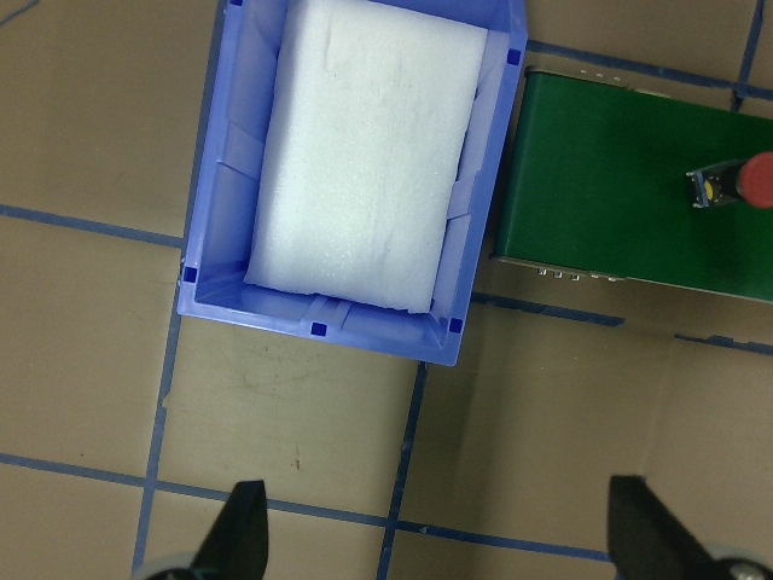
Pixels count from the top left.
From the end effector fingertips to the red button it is 14.5 inches.
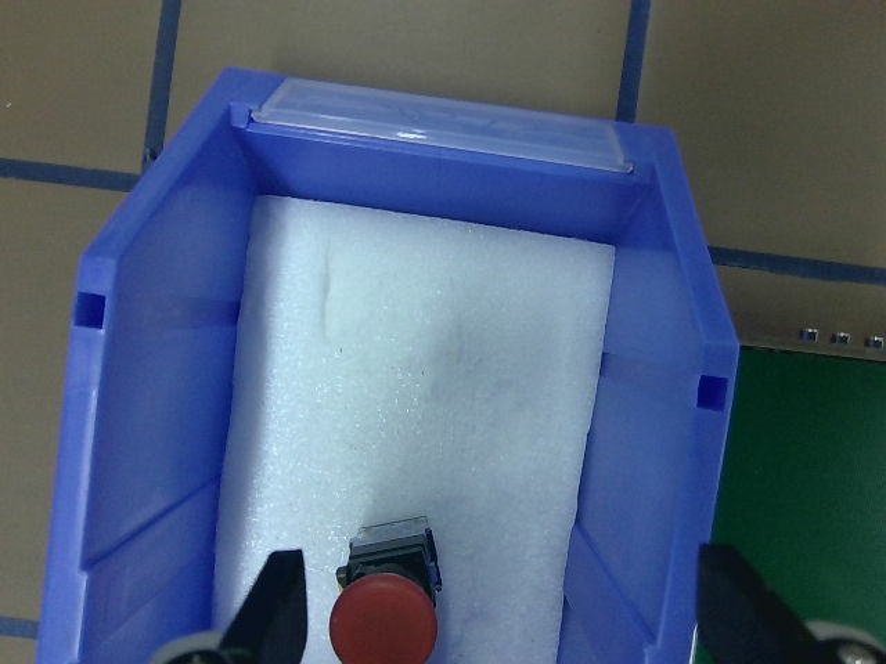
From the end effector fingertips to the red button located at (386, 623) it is 3.4 inches.
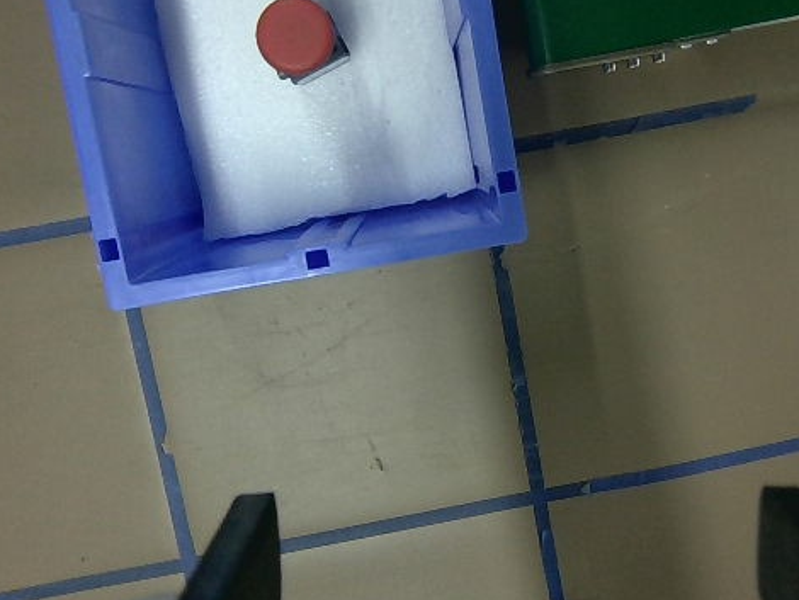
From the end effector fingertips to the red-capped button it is 11.5 inches.
